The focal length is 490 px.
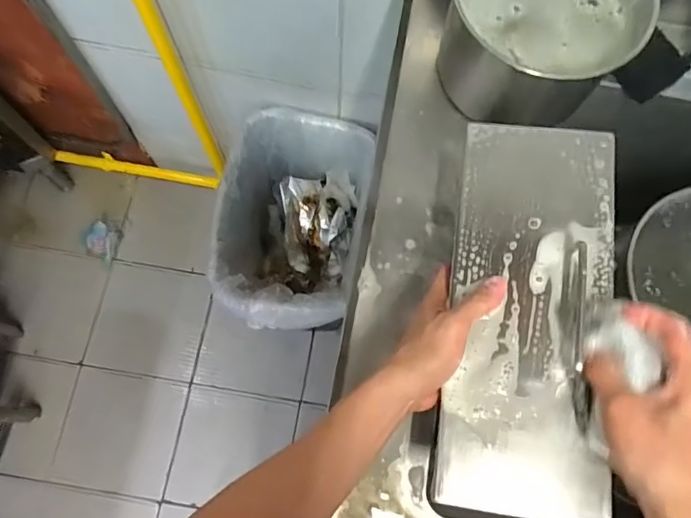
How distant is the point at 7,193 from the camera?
139.2cm

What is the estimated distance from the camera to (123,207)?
56.96 inches

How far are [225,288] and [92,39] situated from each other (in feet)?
1.841

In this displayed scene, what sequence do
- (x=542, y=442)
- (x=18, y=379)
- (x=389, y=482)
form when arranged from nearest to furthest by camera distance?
(x=542, y=442), (x=389, y=482), (x=18, y=379)

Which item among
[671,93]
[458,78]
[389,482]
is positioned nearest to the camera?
[389,482]

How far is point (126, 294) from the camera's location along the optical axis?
1648 millimetres

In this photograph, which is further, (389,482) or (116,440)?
(116,440)

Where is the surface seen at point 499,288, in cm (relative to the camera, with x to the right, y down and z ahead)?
(12.8, 2.6, 40.7)

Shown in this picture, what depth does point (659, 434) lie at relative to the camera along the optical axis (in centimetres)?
32.6

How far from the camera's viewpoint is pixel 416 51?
0.607m

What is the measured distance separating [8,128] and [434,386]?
129.6cm

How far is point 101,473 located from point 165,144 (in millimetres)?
918

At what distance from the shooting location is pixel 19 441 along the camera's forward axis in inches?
50.11

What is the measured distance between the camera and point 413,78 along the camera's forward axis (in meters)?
0.598

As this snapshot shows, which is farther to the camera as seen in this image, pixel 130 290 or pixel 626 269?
pixel 130 290

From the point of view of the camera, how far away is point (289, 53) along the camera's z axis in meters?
0.977

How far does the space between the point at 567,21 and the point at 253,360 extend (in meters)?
1.105

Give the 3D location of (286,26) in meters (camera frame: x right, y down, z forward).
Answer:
(-0.107, -0.424, 0.925)

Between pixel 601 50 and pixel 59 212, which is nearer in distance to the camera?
pixel 601 50

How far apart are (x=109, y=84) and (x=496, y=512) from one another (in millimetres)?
1128

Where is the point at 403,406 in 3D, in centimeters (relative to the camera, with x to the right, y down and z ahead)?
(4.6, 11.8, 38.6)

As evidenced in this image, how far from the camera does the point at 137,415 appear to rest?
1395mm

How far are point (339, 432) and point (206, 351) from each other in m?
1.075
